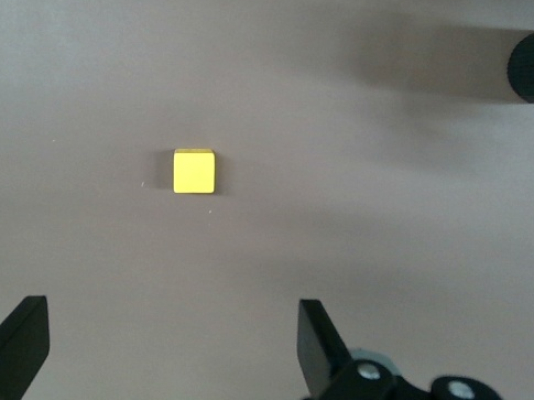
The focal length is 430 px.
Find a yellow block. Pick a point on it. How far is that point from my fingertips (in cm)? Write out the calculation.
Where the fingertips would meet: pixel (177, 310), depth ≈ 16.4 cm
Yellow block: pixel (194, 164), depth ≈ 52.1 cm
Ahead = object depth - fingertip depth = 52.1 - 16.4 = 35.7 cm
Right of the fingertips ≈ -0.3 cm
Down from the fingertips ≈ -4.8 cm
Straight-line distance = sqrt(ahead^2 + right^2 + down^2) = sqrt(35.7^2 + (-0.3)^2 + (-4.8)^2) = 36.0 cm
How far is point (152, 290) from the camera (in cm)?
58.6
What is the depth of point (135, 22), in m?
0.545
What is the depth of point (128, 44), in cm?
54.8
